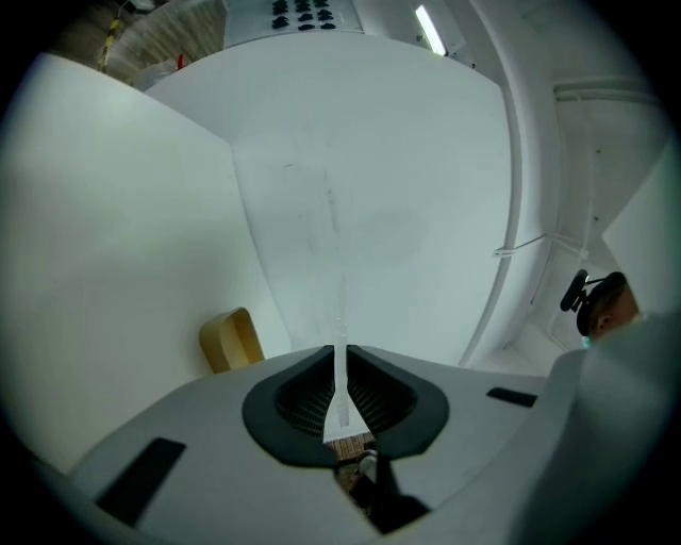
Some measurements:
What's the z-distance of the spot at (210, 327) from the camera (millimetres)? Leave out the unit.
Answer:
201
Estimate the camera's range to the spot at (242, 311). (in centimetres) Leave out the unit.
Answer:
28.6
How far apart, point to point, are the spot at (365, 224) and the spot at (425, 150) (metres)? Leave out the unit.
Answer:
0.358
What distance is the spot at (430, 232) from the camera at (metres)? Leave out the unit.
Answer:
0.600
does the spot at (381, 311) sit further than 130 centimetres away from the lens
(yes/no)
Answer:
No
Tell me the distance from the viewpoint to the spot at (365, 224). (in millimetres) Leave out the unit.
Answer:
537
